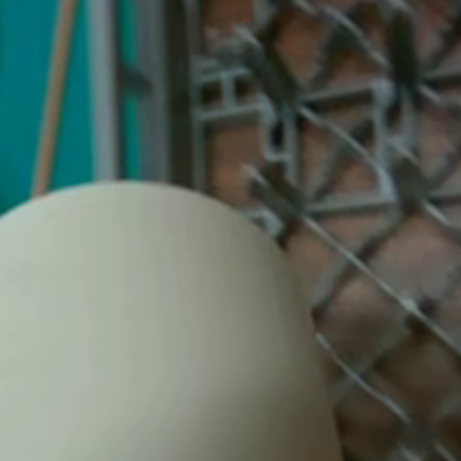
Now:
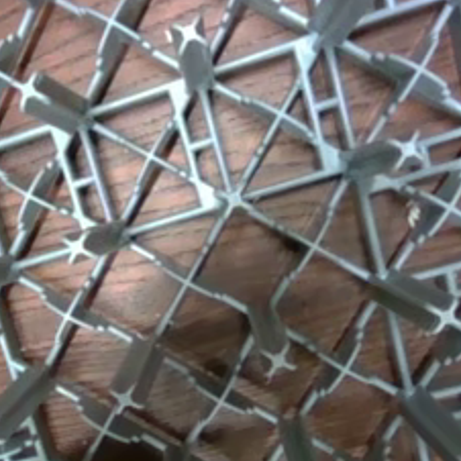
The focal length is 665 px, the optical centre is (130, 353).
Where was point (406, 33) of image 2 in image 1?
out of view
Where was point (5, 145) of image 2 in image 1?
[328, 95]
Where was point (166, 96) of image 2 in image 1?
out of view
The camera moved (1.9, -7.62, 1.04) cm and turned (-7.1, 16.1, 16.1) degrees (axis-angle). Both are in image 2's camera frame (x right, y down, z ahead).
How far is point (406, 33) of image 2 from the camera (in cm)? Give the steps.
Match in image 1: out of view, so can't triangulate
Estimated depth ≈ 26.2 cm
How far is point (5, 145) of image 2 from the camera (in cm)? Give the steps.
Match in image 1: (328, 95)
Lens distortion: small
Corrected for the turn = (328, 95) rotated by (7.1, -16.1, -16.1) degrees = (51, -16)
Parallax in y = -16 − 145 = -161 px
Pixels from centre = -16 − 353 = -369 px
Depth = (focal length × move down − pixels from centre × move ahead) ÷ parallax = (665 × (-7.62) − (-369) × 1.04) ÷ (-161) = (-5067.3 − (-383.76)) ÷ (-161) = -4683.54 ÷ (-161) = 29.1 cm
